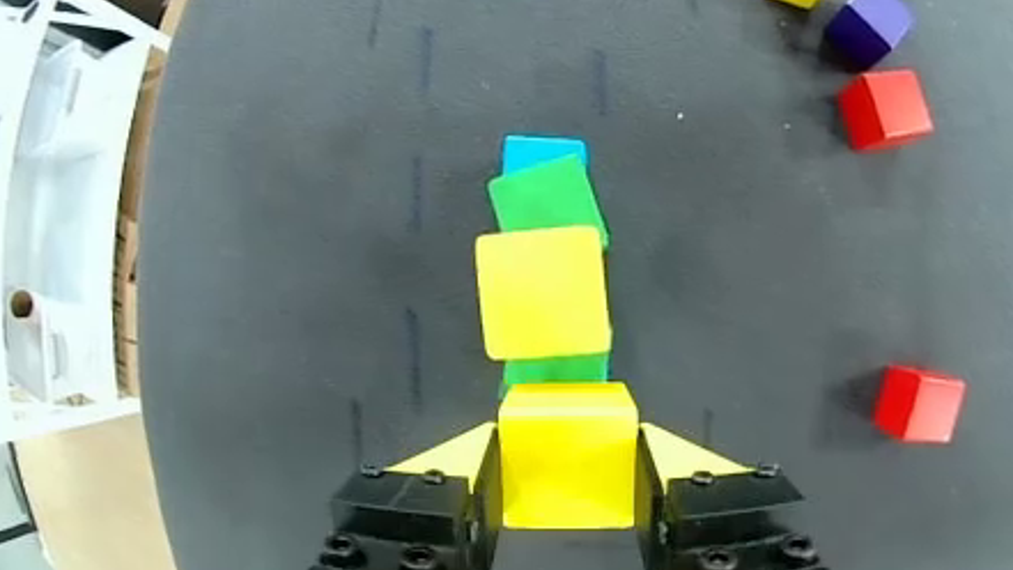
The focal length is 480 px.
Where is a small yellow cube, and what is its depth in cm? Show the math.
Location: (540, 276)
Edges: (536, 231), (549, 357)
Apparent span = √((549 - 536)² + (357 - 231)²) = 127 px
Actual span ≈ 3.1 cm
Distance = focal length × actual span / apparent span = 480 × 3.1 / 127 = 11.7 cm
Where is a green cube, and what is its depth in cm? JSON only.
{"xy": [547, 196], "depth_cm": 14.7}
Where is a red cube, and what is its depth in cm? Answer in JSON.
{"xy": [919, 403], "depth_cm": 15.8}
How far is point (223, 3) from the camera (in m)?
0.234
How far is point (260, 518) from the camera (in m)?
0.207
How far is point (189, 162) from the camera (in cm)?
22.5
